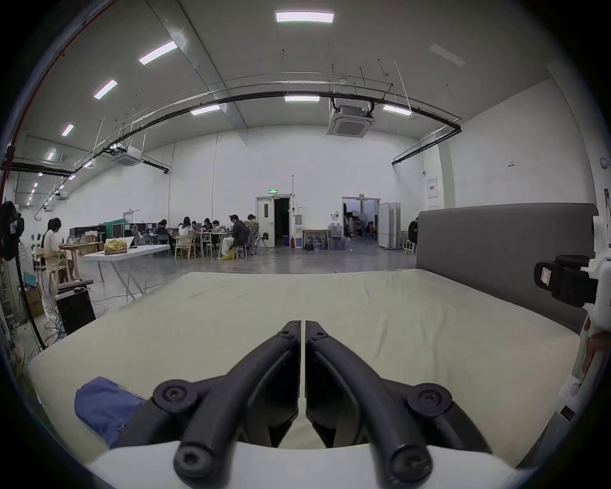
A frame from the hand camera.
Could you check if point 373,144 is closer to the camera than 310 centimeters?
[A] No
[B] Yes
A
